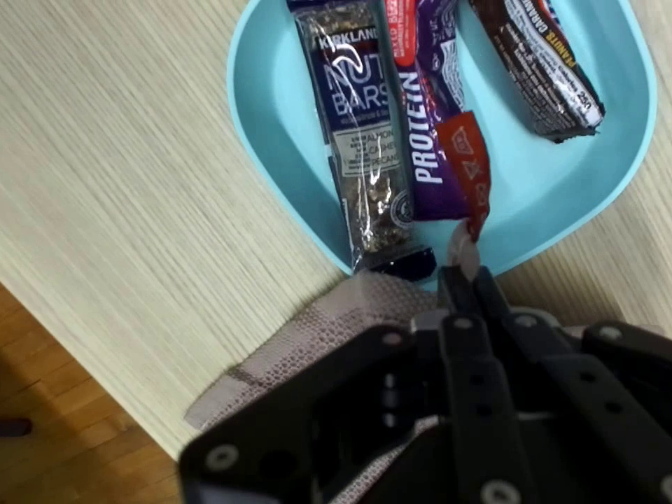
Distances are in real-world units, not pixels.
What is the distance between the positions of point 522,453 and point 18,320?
1.414 m

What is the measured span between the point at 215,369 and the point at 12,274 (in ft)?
0.499

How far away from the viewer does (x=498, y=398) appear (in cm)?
9.2

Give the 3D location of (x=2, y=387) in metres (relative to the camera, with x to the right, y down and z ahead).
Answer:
(-0.818, 0.334, 1.327)

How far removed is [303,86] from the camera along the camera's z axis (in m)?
0.287

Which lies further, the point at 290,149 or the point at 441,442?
the point at 290,149

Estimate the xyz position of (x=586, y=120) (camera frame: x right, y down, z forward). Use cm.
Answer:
(11.3, -5.9, 22.4)

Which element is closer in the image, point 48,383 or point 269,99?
point 269,99

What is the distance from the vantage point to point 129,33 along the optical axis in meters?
0.292

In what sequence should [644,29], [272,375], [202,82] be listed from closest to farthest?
[644,29], [202,82], [272,375]

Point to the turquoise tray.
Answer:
[536, 190]

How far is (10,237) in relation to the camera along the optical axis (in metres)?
0.357

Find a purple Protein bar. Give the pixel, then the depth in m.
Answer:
(427, 141), 0.257 m

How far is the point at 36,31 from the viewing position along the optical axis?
30.0 cm

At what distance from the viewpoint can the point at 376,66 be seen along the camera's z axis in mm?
252

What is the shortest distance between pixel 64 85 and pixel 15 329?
1.158 meters

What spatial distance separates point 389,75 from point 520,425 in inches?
7.88

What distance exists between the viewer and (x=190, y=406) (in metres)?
0.389

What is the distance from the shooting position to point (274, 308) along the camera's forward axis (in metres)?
0.346
